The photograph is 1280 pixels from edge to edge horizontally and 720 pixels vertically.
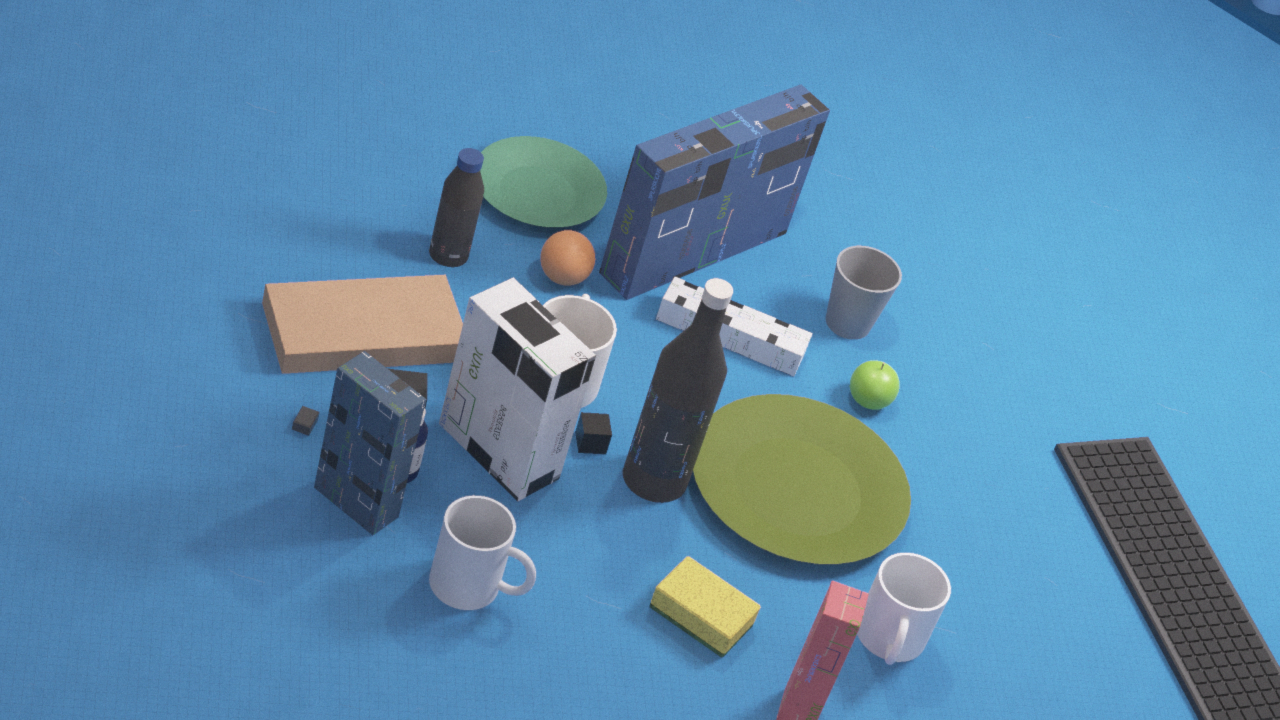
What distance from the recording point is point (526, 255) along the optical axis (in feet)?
9.747

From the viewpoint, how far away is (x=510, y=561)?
8.583 ft

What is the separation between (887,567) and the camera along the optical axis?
8.641 feet

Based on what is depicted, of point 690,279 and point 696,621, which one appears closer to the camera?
point 696,621

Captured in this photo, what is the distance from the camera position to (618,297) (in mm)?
2954

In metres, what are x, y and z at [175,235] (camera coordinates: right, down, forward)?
(-0.550, -0.147, 2.857)

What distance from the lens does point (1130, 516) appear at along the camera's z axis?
9.381ft

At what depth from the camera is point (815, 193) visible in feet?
10.447

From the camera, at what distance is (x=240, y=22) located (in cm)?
316.7

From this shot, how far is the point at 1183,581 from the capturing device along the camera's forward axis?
2.806 meters

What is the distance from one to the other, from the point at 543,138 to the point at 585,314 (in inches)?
14.91

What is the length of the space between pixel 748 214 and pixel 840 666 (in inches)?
29.23

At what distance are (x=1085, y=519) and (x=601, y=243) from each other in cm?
68.5

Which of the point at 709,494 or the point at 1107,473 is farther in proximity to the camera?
the point at 1107,473

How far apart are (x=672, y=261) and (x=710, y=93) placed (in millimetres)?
408

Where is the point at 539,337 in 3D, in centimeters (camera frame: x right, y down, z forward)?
(-10.7, -2.4, 258.0)

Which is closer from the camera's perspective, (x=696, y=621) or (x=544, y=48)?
(x=696, y=621)
